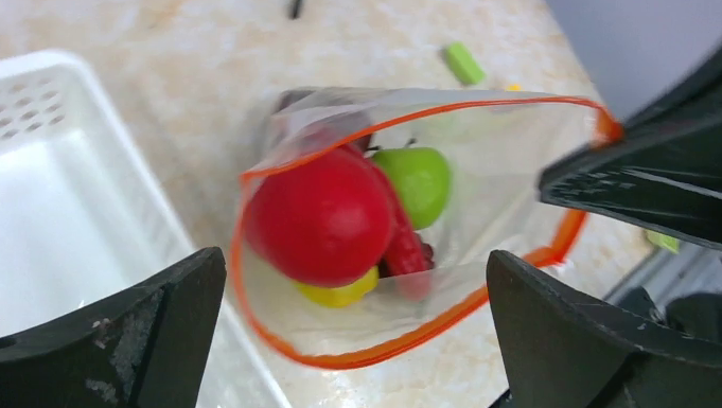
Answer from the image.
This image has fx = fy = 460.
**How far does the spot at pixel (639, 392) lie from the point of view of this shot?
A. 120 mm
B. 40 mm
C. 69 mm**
C.

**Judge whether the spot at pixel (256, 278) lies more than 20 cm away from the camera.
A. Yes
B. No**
A.

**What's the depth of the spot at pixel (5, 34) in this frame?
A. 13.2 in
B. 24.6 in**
A.

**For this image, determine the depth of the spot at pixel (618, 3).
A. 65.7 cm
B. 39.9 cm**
A.

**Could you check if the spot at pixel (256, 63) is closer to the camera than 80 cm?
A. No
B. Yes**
B.

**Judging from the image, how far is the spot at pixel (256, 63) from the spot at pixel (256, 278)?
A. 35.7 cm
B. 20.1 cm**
B.

